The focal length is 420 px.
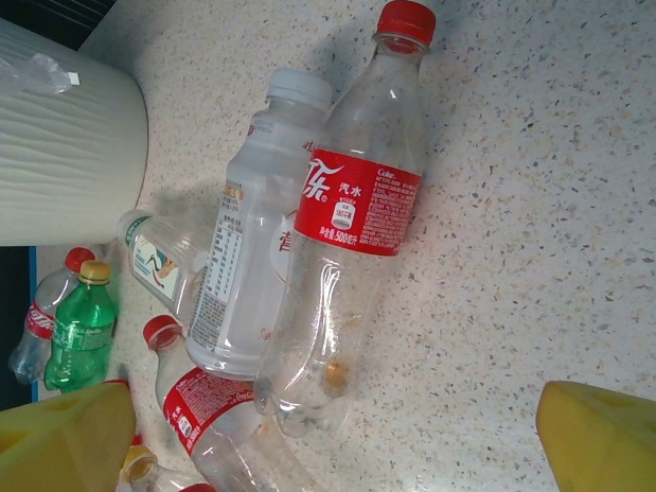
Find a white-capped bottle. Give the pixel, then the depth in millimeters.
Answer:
[252, 246], 252 millimeters

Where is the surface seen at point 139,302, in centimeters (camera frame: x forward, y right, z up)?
(46.5, -21.2, -6.4)

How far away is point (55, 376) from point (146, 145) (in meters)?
0.29

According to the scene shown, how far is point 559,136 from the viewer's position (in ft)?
0.66

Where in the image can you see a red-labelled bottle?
[353, 204]

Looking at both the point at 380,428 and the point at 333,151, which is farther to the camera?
the point at 380,428

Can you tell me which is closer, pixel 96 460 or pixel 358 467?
pixel 96 460

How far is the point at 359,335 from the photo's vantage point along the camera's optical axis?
240 mm

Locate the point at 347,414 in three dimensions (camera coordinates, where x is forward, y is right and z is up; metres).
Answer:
(0.253, 0.012, -0.103)

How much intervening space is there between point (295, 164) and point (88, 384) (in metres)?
0.42

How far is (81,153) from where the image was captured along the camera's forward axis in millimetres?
407

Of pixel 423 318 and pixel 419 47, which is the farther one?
pixel 423 318

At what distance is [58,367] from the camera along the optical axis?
0.47 m

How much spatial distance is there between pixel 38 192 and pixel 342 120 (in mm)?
337

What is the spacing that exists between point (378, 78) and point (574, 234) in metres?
0.12

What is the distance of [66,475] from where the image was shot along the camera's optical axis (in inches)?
2.78

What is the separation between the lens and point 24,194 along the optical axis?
1.263ft

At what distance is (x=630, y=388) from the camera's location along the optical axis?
0.18m

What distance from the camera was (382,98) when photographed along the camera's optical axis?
0.21 m
